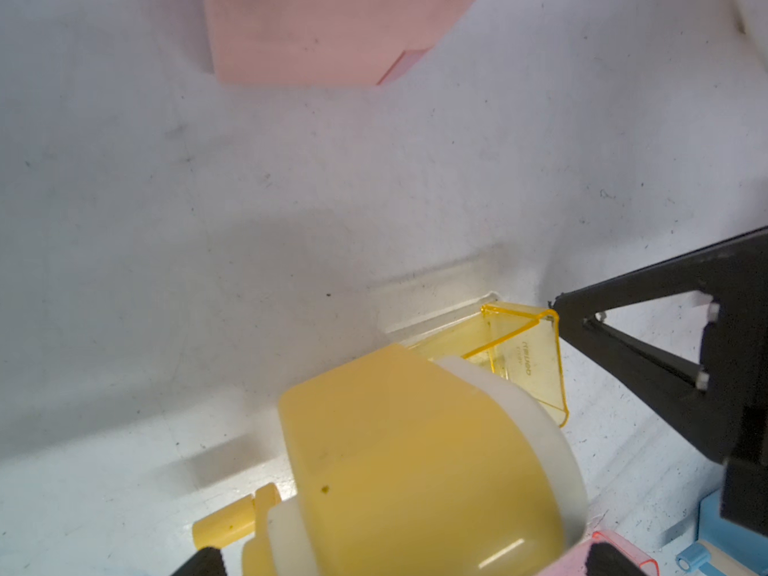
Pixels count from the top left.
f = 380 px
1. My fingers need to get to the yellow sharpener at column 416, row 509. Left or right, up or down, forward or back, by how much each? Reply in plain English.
6 mm right, 25 mm up and 8 mm back from the fingertips.
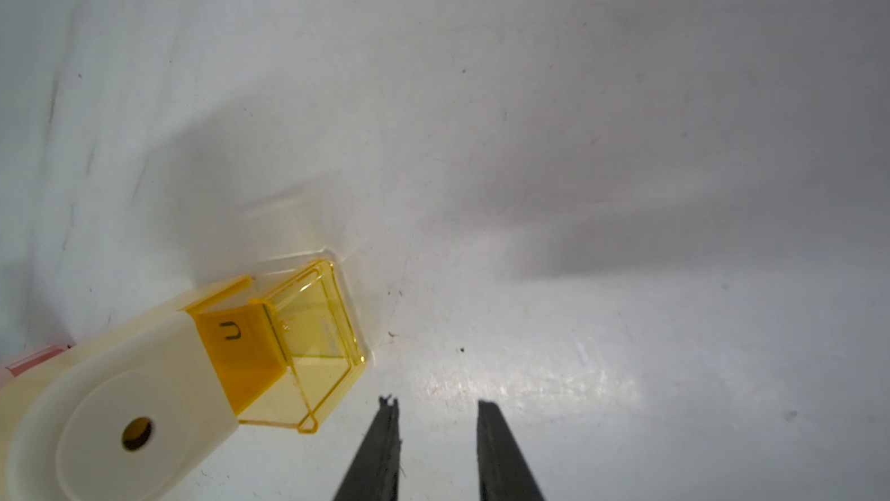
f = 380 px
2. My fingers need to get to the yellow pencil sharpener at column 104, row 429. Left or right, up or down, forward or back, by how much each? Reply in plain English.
97 mm left, 14 mm down and 8 mm forward from the fingertips.
